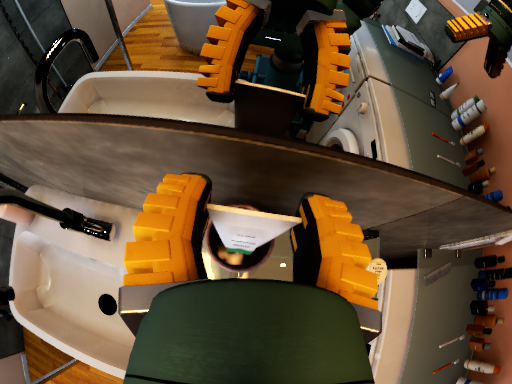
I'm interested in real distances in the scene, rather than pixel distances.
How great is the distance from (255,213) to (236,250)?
8.6 cm

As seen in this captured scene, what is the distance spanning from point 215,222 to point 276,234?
1.52 inches

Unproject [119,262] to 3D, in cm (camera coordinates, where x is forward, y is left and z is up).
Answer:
(37.1, 27.6, -14.3)

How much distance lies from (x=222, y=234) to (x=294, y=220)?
5.8 cm

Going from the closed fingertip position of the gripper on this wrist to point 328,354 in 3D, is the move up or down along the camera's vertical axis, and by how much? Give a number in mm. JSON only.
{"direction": "down", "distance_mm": 16}

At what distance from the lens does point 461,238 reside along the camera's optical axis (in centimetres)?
33.3

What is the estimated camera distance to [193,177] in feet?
0.355

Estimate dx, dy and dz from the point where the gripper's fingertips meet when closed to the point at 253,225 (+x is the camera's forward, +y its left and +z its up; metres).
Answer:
(0.009, 0.000, -0.006)

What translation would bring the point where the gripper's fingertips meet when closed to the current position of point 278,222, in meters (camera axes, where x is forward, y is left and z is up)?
(0.001, -0.014, -0.003)

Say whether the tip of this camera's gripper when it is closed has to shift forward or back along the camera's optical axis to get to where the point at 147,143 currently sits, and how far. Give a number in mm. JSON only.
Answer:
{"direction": "forward", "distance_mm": 18}

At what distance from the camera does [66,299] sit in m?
0.400

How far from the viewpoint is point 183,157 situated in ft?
0.496

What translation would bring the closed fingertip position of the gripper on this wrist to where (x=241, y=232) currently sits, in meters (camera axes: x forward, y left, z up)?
(0.019, 0.008, -0.012)

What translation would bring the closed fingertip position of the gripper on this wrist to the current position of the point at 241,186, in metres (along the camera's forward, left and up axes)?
(0.078, 0.011, 0.019)

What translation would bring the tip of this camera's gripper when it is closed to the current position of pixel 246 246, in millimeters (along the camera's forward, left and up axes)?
(50, 6, -29)

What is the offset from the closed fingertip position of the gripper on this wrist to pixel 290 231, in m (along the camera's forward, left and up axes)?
(0.013, -0.022, -0.010)

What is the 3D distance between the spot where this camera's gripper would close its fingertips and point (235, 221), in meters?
0.012

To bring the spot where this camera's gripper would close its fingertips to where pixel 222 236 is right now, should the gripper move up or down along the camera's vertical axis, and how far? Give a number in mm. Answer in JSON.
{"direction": "down", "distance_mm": 18}

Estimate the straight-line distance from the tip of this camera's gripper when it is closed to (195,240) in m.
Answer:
0.046

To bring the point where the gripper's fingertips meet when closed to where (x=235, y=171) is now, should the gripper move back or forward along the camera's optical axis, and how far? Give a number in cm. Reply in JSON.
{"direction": "forward", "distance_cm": 4.7}
